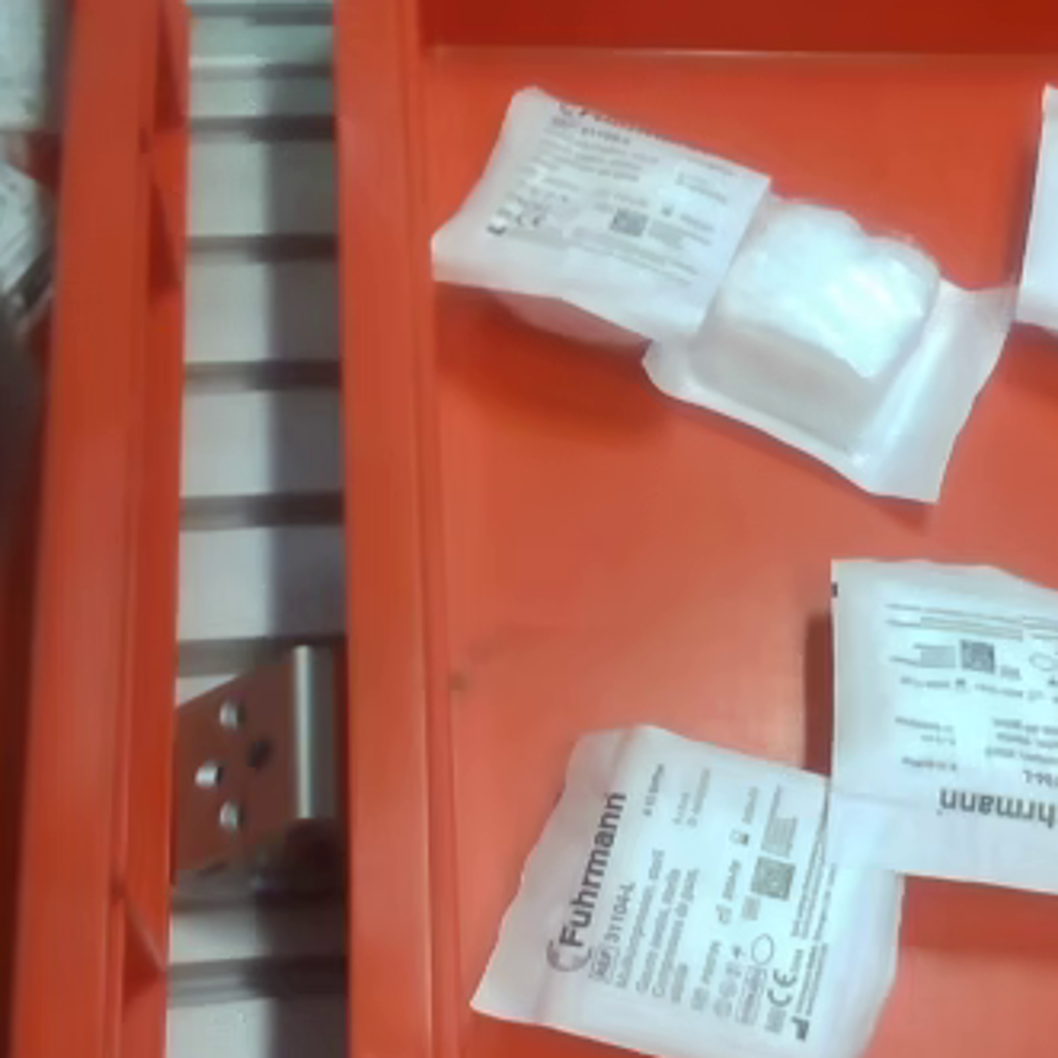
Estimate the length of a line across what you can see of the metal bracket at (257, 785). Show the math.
True span ≈ 5.1 cm
Edges: (257, 669), (257, 893)
Apparent span = 893 - 669 = 224 px
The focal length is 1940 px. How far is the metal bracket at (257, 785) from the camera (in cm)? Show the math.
Distance from the camera = focal length × true span / apparent span = 1940 × 5.1 / 224 = 44.2 cm
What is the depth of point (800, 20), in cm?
55.1
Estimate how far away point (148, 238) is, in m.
0.44
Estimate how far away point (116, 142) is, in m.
0.43
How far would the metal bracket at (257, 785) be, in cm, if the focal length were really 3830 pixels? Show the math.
Distance from the camera = focal length × true span / apparent span = 3830 × 5.1 / 224 = 87.2 cm
